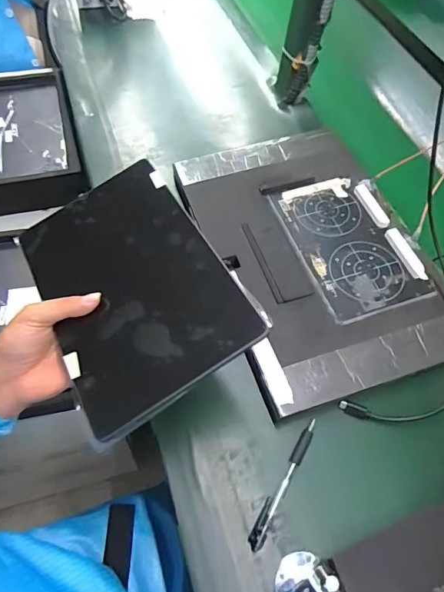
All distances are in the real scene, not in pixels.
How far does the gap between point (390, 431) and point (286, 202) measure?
307mm

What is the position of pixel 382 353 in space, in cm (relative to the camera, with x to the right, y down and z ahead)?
(17.6, 6.3, 48.5)

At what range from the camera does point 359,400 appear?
483 mm

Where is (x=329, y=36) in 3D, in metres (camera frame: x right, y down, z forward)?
(0.258, -0.619, 1.019)

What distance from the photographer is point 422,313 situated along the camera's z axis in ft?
1.671

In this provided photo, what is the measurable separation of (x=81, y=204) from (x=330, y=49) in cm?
87.2

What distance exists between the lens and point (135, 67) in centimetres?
74.4

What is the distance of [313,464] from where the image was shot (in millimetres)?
451

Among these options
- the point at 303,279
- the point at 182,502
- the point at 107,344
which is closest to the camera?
the point at 107,344

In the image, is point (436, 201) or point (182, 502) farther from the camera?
point (436, 201)

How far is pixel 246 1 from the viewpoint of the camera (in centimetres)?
108.6

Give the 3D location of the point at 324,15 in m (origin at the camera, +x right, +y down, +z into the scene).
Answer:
(0.147, -0.402, 0.611)

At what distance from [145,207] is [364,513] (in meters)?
0.367

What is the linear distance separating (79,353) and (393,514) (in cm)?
33.0

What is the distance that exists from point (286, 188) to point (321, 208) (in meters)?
0.055

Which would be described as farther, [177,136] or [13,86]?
[13,86]

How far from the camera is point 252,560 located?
408 millimetres

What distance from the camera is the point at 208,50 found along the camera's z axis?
815mm

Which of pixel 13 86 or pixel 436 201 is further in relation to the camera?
pixel 13 86

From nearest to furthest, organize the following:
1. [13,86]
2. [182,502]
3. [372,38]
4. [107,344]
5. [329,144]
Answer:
1. [107,344]
2. [182,502]
3. [329,144]
4. [13,86]
5. [372,38]

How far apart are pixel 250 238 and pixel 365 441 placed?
10.57 inches

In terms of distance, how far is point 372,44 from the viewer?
1013 millimetres

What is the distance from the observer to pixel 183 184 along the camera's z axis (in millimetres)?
603
